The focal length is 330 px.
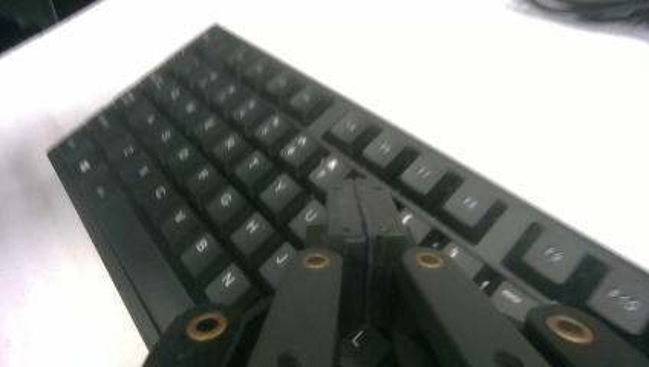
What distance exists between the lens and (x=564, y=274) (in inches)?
3.80

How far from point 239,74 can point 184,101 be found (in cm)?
3.3

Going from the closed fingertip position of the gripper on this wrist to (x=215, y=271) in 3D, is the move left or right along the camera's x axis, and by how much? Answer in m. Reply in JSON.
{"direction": "left", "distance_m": 0.049}

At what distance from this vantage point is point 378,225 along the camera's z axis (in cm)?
7.9

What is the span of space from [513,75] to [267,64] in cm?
12.7

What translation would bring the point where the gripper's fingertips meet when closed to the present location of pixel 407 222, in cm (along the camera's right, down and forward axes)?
(2.0, 0.7, 0.2)

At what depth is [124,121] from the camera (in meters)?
0.183

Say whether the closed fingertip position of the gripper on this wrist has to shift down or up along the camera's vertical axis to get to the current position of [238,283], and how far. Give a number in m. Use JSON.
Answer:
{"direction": "down", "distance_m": 0.029}

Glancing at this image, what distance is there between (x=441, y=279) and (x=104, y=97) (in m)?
0.252

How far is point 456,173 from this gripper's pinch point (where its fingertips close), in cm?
4.2

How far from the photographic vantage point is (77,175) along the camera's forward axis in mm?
168

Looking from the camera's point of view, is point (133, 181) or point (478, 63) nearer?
point (133, 181)

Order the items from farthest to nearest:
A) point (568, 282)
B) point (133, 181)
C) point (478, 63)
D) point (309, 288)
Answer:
1. point (478, 63)
2. point (133, 181)
3. point (568, 282)
4. point (309, 288)

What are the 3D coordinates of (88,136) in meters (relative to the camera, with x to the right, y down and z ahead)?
(-0.131, -0.026, 0.183)

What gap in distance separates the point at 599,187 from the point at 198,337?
0.152 meters

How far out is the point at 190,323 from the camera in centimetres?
5.6

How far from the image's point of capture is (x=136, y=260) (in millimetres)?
135

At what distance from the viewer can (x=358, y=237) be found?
3.04 inches

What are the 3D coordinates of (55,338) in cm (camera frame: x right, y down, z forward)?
(-11.7, 6.8, 14.4)

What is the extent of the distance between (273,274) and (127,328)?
0.076 m

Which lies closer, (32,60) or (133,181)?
(133,181)

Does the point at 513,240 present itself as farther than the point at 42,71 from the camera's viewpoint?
No

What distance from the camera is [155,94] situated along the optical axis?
0.610 ft

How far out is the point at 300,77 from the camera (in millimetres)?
167

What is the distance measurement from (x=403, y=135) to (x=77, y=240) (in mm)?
169

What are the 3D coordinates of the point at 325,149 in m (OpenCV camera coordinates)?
(0.001, -0.014, 0.140)

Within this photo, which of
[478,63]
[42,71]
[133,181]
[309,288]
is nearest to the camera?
[309,288]
